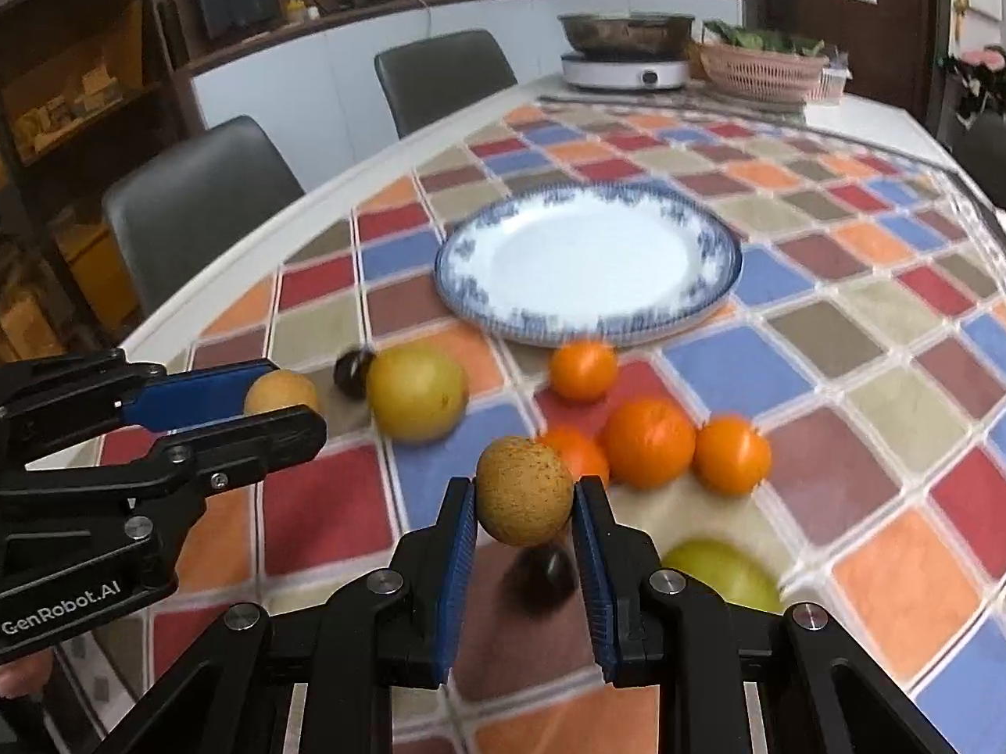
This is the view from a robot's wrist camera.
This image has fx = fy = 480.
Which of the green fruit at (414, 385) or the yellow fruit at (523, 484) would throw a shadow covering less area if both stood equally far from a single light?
The yellow fruit

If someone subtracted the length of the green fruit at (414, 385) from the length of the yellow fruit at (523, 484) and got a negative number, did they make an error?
No

